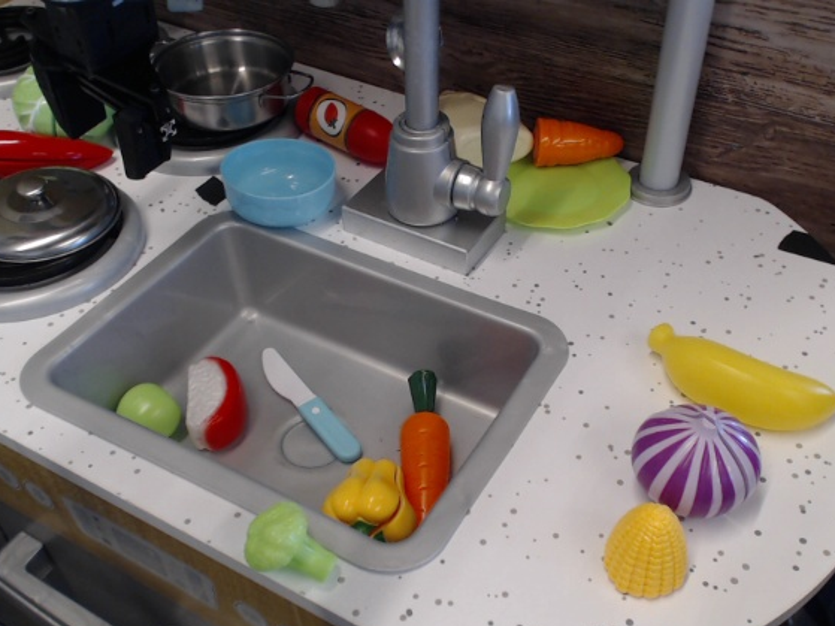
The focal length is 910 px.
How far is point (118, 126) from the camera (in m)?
0.48
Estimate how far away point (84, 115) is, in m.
0.53
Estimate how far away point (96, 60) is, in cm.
46.0
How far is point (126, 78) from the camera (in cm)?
46.6
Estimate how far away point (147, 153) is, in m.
0.51
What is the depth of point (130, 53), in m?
0.48
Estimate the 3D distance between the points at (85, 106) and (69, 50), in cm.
6.7
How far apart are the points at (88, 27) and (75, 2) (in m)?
0.02
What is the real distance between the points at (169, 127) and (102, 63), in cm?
4.4
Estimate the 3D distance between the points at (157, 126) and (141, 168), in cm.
3.6
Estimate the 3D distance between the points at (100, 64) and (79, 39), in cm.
1.8
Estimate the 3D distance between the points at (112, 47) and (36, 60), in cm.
5.5
